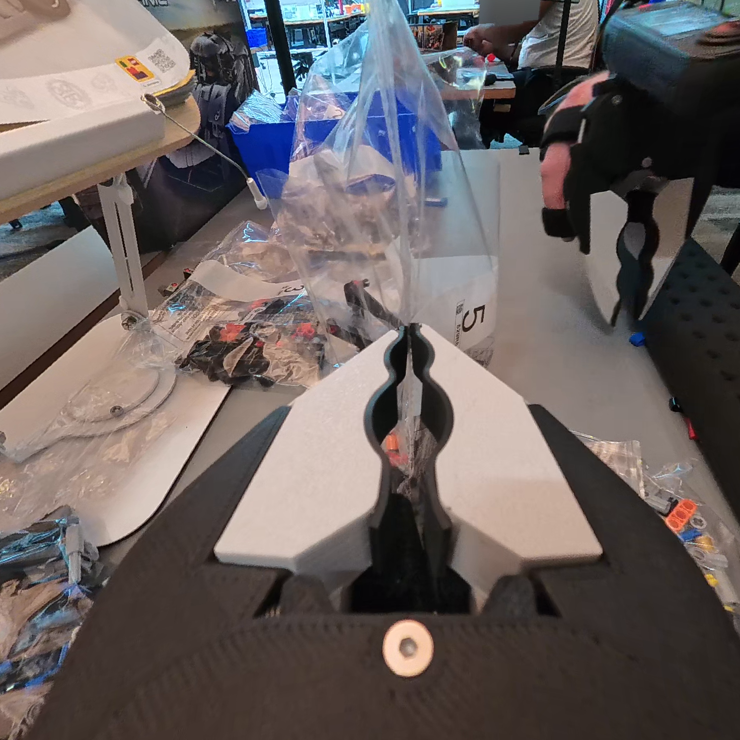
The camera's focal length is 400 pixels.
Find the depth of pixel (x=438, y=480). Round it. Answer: 7 centimeters
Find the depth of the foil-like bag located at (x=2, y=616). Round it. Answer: 20 centimeters
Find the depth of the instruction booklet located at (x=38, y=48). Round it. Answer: 24 centimeters
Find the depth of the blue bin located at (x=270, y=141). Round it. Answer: 58 centimeters
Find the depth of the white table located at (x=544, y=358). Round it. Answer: 31 centimeters
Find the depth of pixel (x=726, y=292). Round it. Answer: 30 centimeters
